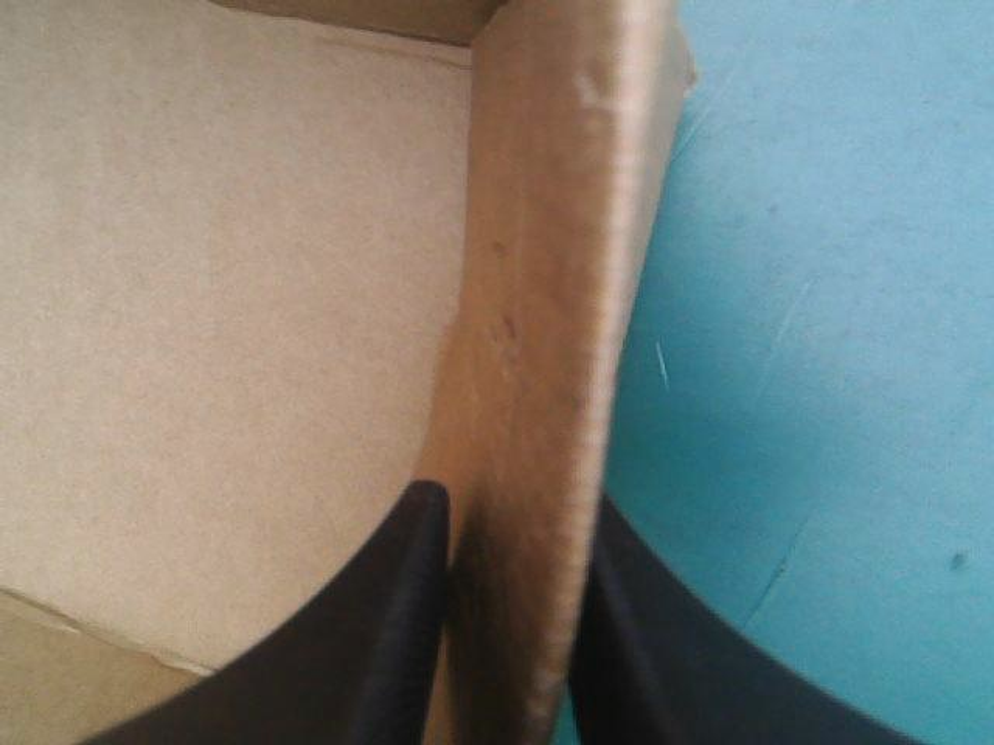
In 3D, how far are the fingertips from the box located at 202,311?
11.2 centimetres
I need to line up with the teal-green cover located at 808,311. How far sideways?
6.9 centimetres right
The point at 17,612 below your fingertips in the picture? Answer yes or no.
yes
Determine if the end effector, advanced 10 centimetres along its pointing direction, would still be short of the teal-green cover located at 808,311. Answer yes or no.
no
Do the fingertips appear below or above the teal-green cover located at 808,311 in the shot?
below
